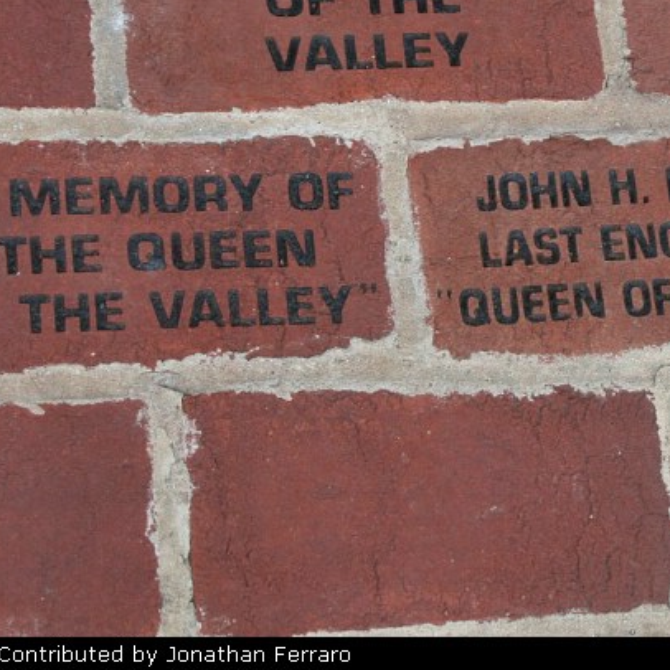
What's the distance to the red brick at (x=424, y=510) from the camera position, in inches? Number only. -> 42.6
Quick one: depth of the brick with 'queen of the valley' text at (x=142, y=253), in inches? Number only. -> 42.7
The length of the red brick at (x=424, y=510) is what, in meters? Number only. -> 0.198
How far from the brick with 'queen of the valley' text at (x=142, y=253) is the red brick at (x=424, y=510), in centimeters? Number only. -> 16.0
